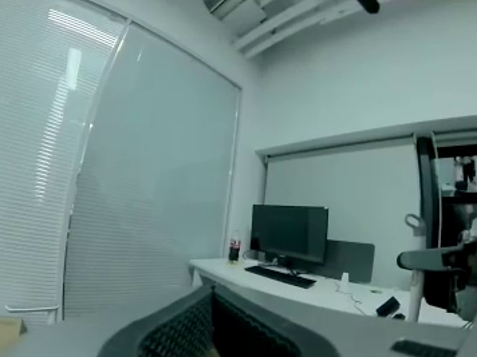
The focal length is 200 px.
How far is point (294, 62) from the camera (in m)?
1.73
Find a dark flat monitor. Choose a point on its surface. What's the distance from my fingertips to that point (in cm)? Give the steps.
Where the fingertips would meet: pixel (226, 285), depth: about 11.0 cm
Dark flat monitor: pixel (290, 231), depth: about 132.4 cm
Ahead = object depth - fingertip depth = 132.4 - 11.0 = 121.4 cm
Right of the fingertips: about 52.4 cm
Down from the fingertips: about 21.3 cm
Total distance = sqrt(ahead^2 + right^2 + down^2) = sqrt(121.4^2 + 52.4^2 + 21.3^2) = 133.9 cm
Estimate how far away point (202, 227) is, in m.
1.52
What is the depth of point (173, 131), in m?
1.36
